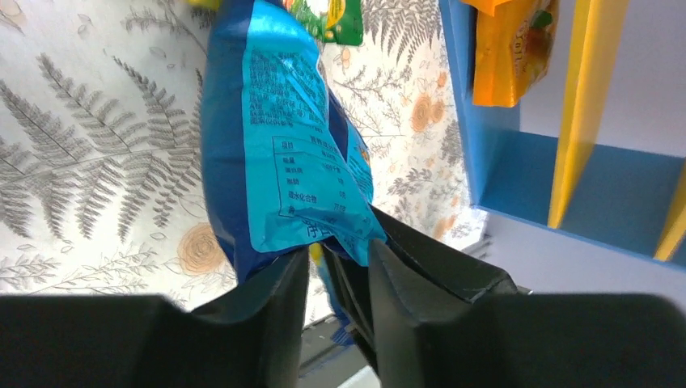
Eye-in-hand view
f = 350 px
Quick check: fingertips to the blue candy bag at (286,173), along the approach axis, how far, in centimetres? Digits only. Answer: 1.6
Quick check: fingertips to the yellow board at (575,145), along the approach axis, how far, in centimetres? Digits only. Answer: 26.4
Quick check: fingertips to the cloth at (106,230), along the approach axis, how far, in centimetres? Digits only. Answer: 2.9
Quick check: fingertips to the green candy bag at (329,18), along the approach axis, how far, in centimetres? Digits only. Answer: 17.7
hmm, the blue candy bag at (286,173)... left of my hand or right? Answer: left
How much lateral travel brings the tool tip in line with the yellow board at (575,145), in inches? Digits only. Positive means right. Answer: +12.1
